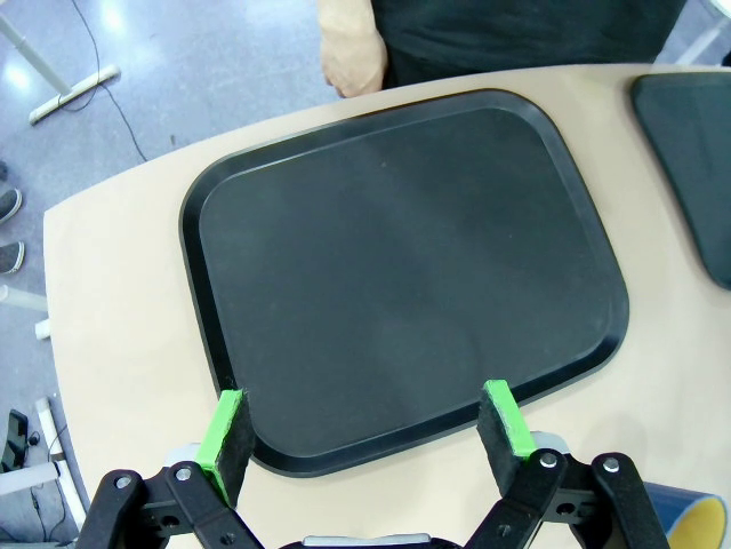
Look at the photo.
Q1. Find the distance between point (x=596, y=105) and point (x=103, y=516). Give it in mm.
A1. Approximately 488 mm.

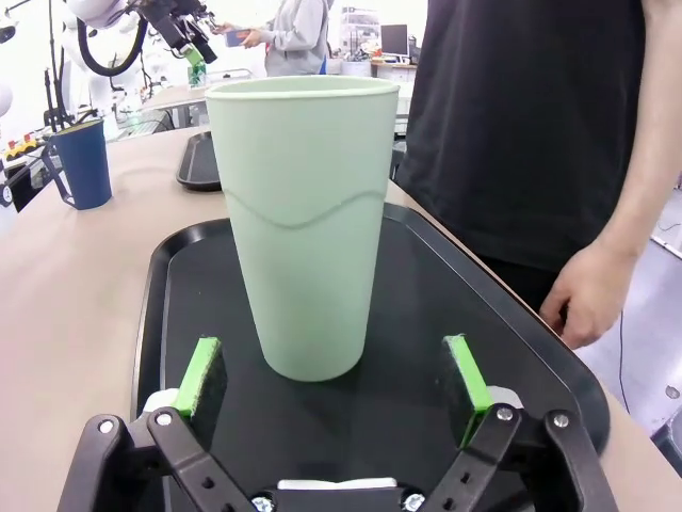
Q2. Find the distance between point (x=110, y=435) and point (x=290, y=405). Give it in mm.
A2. Approximately 142 mm.

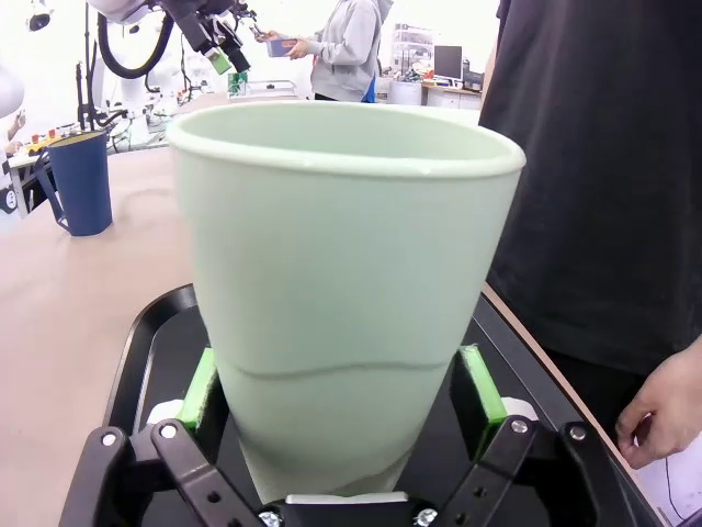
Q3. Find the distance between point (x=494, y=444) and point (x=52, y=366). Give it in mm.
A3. Approximately 298 mm.

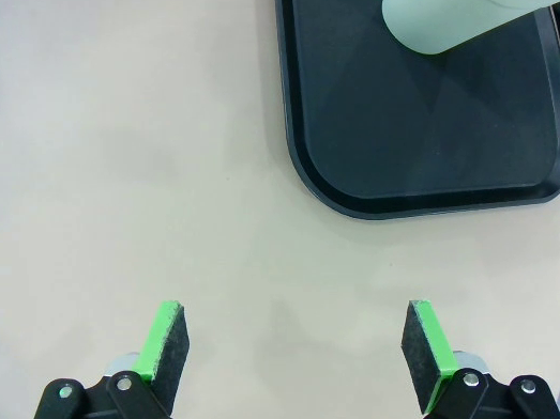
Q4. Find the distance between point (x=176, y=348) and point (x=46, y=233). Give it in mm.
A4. Approximately 190 mm.

